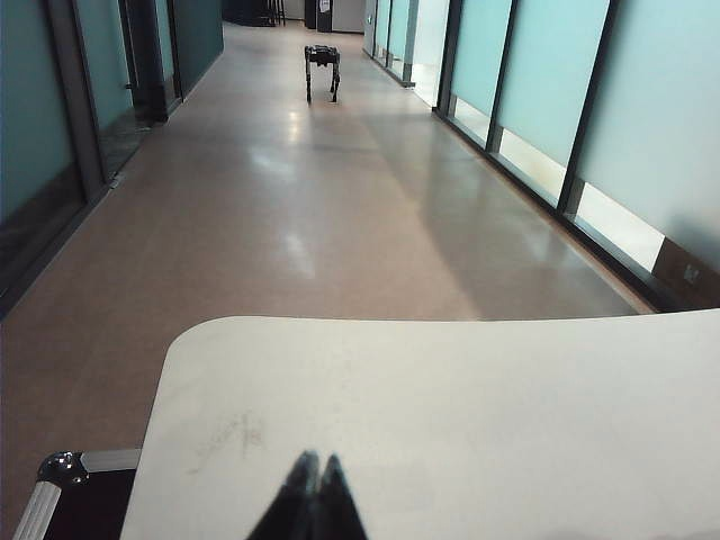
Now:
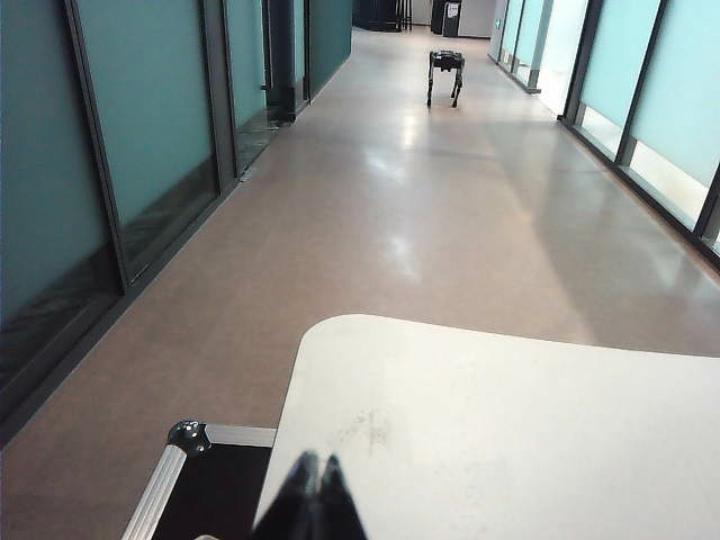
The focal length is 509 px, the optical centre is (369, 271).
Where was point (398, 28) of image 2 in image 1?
[272, 23]
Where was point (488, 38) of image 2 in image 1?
[362, 33]
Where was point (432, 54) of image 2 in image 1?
[307, 49]
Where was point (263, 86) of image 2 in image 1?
[128, 84]
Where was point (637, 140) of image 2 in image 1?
[503, 127]
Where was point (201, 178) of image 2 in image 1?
[64, 187]
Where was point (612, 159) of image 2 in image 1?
[483, 146]
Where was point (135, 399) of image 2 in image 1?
[6, 438]
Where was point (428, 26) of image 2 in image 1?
[301, 21]
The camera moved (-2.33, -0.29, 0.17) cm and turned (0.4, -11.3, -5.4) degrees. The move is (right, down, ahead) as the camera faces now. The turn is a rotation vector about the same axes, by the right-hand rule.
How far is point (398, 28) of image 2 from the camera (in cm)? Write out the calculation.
In image 1: (272, 23)
Lens distortion: small
Without the rotation = (272, 23) rotated by (-0.4, 11.3, 5.4) degrees = (397, 27)
Disparity in x = 397 − 398 = -1 px, too small to triangulate
Depth by eye ≈ 762.5 cm
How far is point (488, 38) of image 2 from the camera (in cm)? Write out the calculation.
In image 1: (362, 33)
Lens distortion: small
Without the rotation = (362, 33) rotated by (-0.4, 11.3, 5.4) degrees = (486, 37)
Disparity in x = 486 − 488 = -2 px, too small to triangulate
Depth by eye ≈ 754.8 cm
